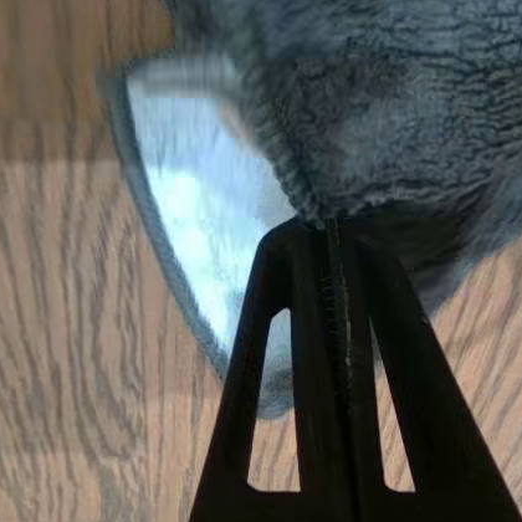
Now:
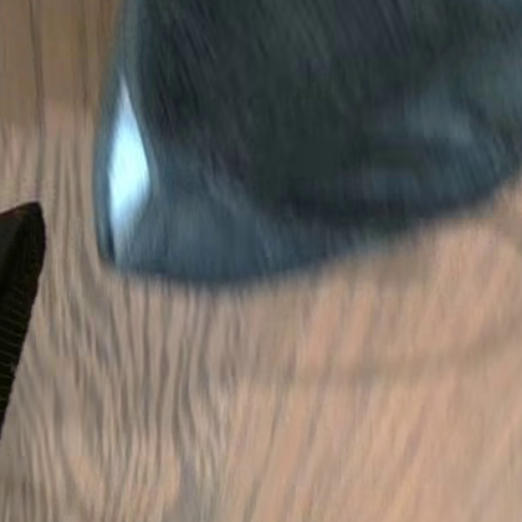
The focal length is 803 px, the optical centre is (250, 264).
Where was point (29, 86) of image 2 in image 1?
out of view
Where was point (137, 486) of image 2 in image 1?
[54, 506]
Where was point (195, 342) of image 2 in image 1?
[85, 346]
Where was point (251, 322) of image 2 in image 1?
[146, 314]
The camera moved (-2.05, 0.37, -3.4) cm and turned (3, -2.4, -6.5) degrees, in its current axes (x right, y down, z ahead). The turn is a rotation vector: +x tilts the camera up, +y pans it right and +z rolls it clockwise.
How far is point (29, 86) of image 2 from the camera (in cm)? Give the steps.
In image 1: out of view, so can't triangulate
Depth by eye ≈ 19.7 cm
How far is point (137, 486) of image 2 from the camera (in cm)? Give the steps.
In image 1: (54, 506)
Lens distortion: small
Without the rotation = (54, 506) rotated by (-3, 2.4, 6.5) degrees = (58, 528)
Parallax in x = 58 − 137 = -79 px
Pixels from centre = 58 − 250 = -192 px
Depth = (focal length × move right − pixels from centre × move ahead) ÷ parallax = (803 × (-2.05) − (-192) × (-3.4)) ÷ (-79) = (-1646.15 − 652.8) ÷ (-79) = -2298.95 ÷ (-79) = 29.1 cm
